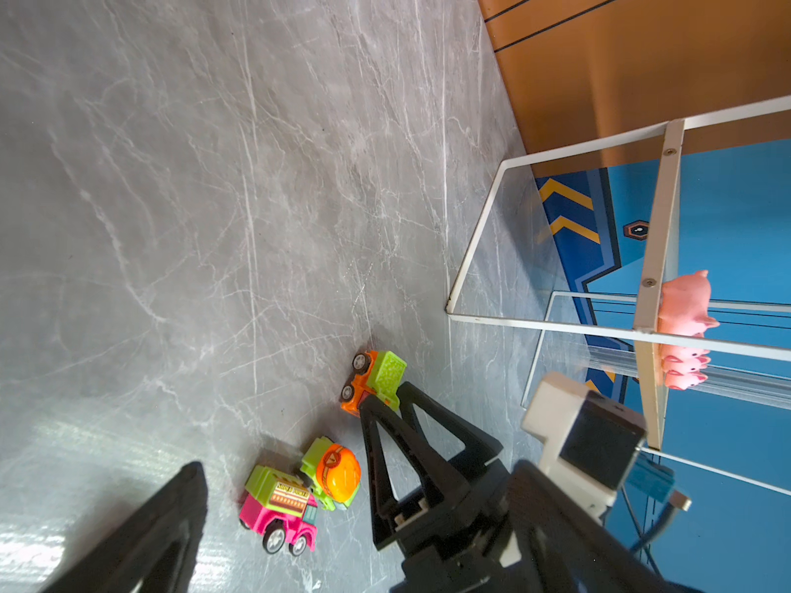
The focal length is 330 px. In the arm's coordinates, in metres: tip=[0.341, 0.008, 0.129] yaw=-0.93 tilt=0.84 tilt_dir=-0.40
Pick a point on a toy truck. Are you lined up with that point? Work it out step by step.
Toy truck: at (280, 505)
Spot straight below the gripper: (202, 378)
Error right in the picture ≈ 0.030 m
Error up in the picture ≈ -0.070 m
Picture right, in the arm's axes = (cos(yaw), sin(yaw)) = (cos(-0.93), sin(-0.93)) = (0.598, -0.802)
Picture up, in the arm's axes = (-sin(yaw), cos(yaw)) = (0.802, 0.598)
Move = error right · picture right + error up · picture up = 0.030 · (0.598, -0.802) + (-0.070) · (0.802, 0.598) = (-0.038, -0.066) m
New position = tip + move = (0.341, 0.008) + (-0.038, -0.066) = (0.303, -0.058) m
Distance to move = √((-0.038)² + (-0.066)²) = 0.076 m
Lined up (within 0.02 m)? 0.076 ≥ 0.02, so no
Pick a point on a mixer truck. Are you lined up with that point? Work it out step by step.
Mixer truck: at (334, 475)
Spot straight below the gripper: (202, 378)
Error right in the picture ≈ 0.062 m
Error up in the picture ≈ -0.062 m
Picture right, in the arm's axes = (cos(yaw), sin(yaw)) = (cos(-0.93), sin(-0.93)) = (0.598, -0.802)
Picture up, in the arm's axes = (-sin(yaw), cos(yaw)) = (0.802, 0.598)
Move = error right · picture right + error up · picture up = 0.062 · (0.598, -0.802) + (-0.062) · (0.802, 0.598) = (-0.013, -0.087) m
New position = tip + move = (0.341, 0.008) + (-0.013, -0.087) = (0.328, -0.079) m
Distance to move = √((-0.013)² + (-0.087)²) = 0.088 m
Lined up (within 0.02 m)? 0.088 ≥ 0.02, so no
